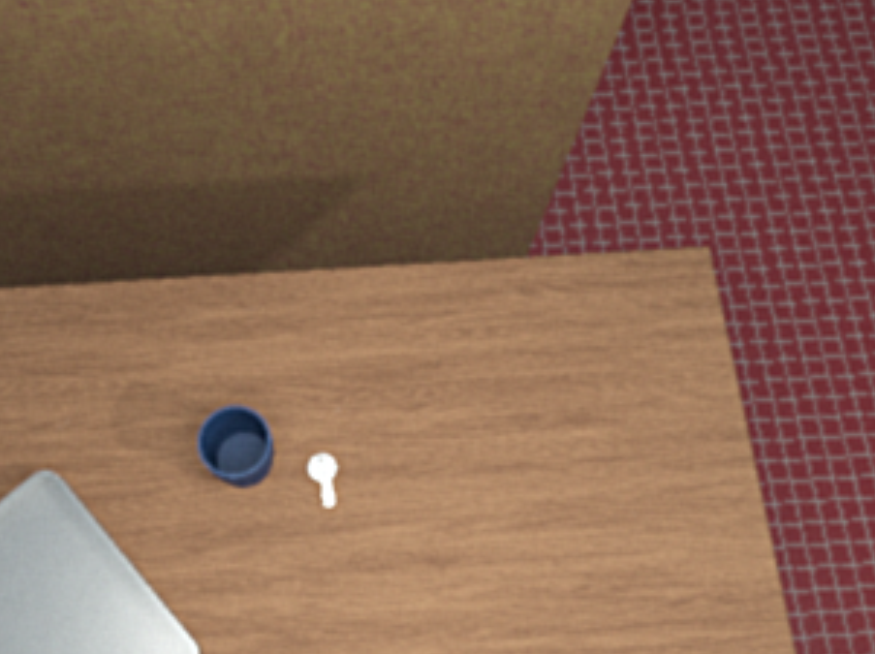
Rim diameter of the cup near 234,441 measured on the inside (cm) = 5
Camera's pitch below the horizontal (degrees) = 69
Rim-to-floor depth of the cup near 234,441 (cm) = 6
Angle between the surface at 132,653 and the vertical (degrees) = 90
